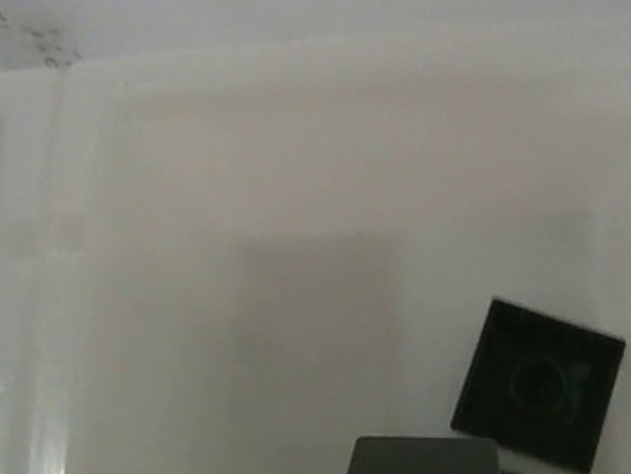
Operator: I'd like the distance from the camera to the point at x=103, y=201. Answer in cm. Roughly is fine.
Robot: 13 centimetres
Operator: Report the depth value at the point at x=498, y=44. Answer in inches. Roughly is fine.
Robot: 5 inches
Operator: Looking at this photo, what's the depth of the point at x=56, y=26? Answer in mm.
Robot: 248 millimetres
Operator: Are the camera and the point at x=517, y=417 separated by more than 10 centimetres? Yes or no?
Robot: yes
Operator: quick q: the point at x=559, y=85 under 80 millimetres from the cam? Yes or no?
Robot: no
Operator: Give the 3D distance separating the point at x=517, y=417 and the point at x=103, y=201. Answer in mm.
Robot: 97 millimetres
